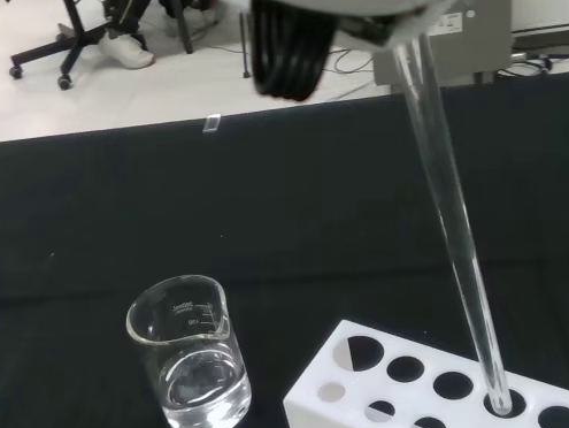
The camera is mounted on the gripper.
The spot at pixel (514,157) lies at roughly 0.729 m from the camera.
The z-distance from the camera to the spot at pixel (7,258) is 0.737 m.
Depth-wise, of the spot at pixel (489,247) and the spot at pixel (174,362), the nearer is the spot at pixel (174,362).
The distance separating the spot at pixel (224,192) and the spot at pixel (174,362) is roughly 0.337 m.
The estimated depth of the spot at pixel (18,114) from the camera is 3.024 m.
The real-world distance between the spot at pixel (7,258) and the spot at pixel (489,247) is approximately 0.482 m.
